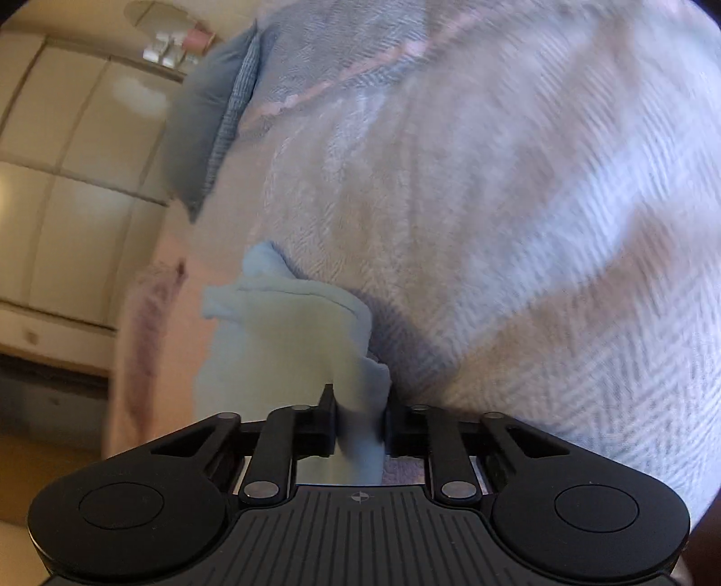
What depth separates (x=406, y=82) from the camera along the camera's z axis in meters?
0.19

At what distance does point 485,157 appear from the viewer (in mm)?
136

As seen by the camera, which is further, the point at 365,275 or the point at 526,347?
the point at 365,275

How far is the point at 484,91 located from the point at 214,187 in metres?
0.54

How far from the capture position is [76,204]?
54.35 inches

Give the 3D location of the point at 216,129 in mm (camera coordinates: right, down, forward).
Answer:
(-264, -365, 550)

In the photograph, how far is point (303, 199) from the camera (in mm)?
259

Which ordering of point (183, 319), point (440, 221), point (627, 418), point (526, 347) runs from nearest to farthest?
point (627, 418) < point (526, 347) < point (440, 221) < point (183, 319)

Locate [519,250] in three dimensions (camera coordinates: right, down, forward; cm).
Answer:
(6.6, -2.5, 11.7)

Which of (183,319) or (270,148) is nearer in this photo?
(270,148)

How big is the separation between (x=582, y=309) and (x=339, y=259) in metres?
0.14

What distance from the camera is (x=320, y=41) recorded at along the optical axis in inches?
14.00

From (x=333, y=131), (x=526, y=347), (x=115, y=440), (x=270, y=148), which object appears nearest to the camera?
(x=526, y=347)

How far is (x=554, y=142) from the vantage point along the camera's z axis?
0.11 m

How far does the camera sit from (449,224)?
146 mm

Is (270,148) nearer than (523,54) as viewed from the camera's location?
No

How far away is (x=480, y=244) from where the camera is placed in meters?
0.13

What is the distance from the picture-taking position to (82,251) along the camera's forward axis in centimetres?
150.5

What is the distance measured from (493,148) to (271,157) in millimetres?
295

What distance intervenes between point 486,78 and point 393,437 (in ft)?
0.60

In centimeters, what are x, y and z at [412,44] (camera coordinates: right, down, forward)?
(4.9, -21.6, 19.9)

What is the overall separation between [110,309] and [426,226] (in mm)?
2232

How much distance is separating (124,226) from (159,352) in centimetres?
151.8
